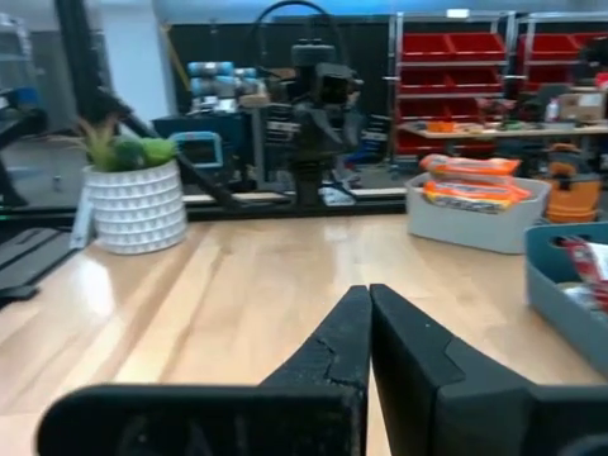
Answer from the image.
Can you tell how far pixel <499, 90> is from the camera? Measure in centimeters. 400.7 centimeters.
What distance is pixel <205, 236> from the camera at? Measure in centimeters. 68.4 centimeters.
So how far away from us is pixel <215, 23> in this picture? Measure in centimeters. 444.7 centimeters.
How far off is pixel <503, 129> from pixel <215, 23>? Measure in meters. 3.203 meters.
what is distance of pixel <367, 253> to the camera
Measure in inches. 23.2 inches.
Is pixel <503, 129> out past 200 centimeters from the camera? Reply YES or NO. YES.
